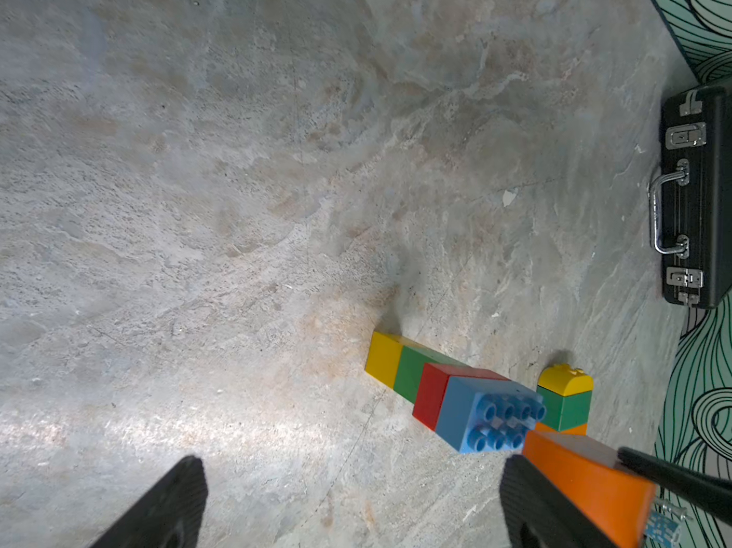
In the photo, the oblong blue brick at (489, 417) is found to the right of the gripper.
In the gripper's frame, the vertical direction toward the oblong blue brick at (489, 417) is down.
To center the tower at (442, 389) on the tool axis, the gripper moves 0.05 metres to the right and 0.06 metres down.
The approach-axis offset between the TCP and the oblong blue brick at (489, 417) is 0.07 metres.
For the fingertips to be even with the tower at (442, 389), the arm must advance 0.09 metres.
